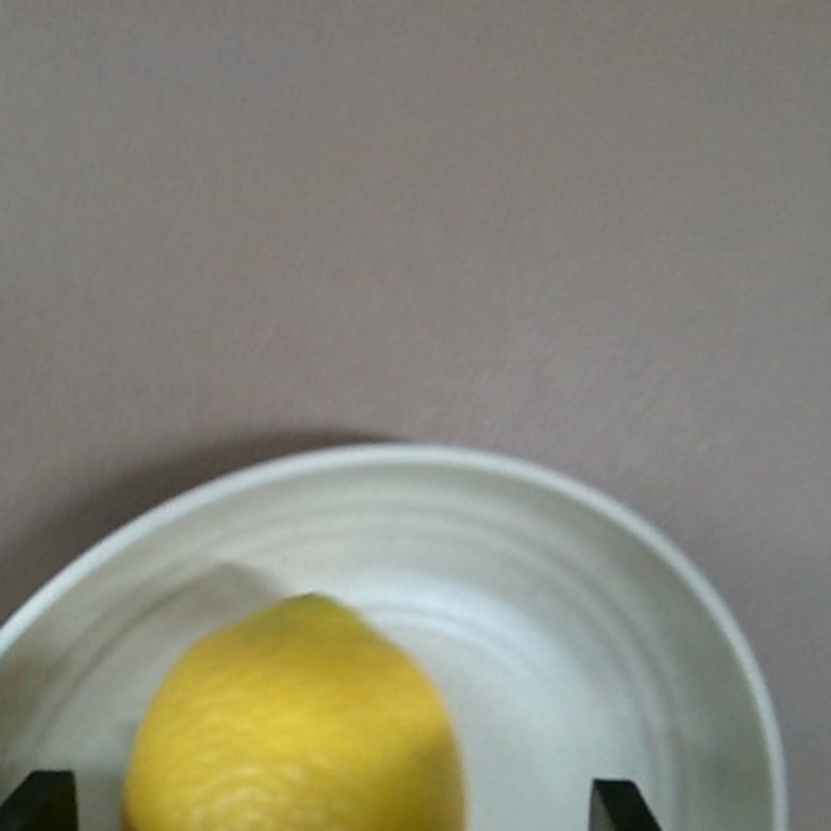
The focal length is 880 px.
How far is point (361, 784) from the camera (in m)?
0.14
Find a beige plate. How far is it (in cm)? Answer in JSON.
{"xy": [655, 660], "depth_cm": 19.8}
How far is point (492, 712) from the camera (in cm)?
20.1
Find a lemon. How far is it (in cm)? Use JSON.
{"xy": [290, 809], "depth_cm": 13.6}
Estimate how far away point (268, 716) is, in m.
0.14
